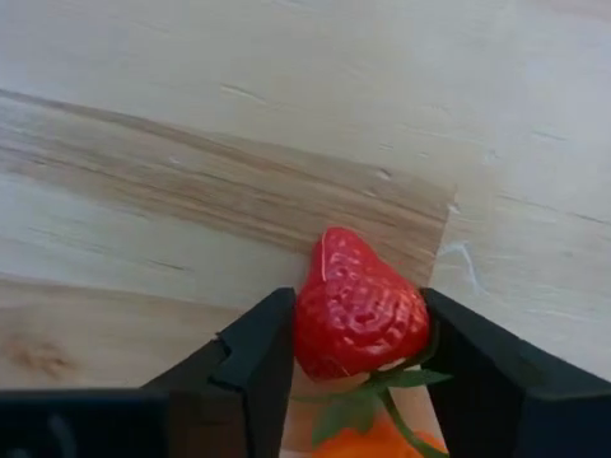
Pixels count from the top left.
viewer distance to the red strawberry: 9 cm
